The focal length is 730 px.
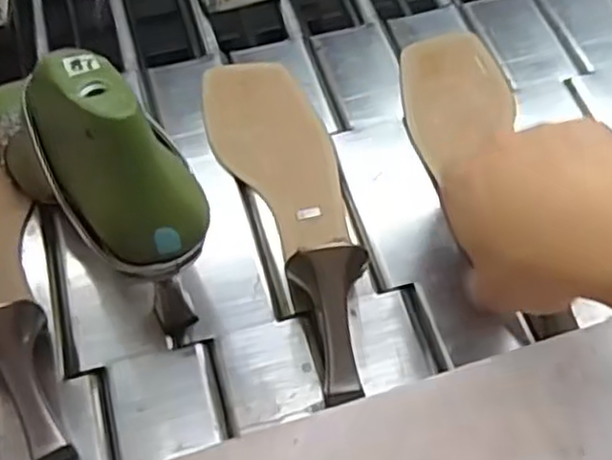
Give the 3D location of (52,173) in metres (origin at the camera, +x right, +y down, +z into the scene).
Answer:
(-0.133, -0.030, 0.380)

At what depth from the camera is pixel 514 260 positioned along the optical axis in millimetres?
337

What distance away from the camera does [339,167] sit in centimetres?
49.9

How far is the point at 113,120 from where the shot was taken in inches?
12.23

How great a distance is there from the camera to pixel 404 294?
45.1 centimetres

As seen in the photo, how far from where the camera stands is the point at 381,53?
21.75 inches

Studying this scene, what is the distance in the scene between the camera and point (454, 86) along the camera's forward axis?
1.743 ft

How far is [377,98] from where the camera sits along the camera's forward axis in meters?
0.531

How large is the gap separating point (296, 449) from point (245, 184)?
0.651 feet

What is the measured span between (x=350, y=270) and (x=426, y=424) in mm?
92

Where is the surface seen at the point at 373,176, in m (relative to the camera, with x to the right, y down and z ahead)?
(0.046, -0.037, 0.497)

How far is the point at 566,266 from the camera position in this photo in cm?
31.0

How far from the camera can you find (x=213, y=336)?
17.07 inches

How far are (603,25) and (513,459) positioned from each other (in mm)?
380

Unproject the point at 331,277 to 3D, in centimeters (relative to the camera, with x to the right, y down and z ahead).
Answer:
(1.4, 2.6, 39.8)
